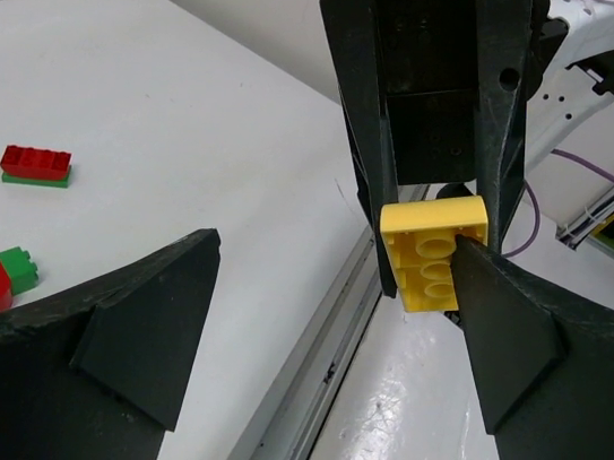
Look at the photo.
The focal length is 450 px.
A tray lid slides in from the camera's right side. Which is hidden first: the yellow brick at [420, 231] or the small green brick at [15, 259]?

the yellow brick

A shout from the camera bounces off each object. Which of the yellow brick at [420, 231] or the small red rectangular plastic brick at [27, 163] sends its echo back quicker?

the yellow brick

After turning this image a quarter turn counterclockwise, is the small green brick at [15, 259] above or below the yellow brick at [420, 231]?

below

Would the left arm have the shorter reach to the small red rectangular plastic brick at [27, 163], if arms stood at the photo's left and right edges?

yes

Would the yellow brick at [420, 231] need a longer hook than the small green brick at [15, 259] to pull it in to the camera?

no

